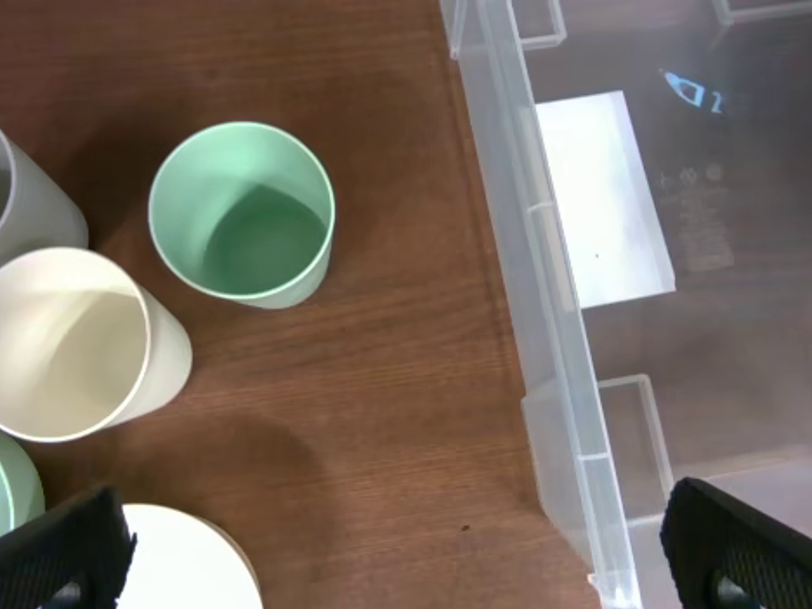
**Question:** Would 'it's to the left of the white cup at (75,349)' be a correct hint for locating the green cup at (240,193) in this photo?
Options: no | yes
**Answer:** no

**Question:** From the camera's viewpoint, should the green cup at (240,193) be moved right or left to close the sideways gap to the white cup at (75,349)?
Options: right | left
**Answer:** left

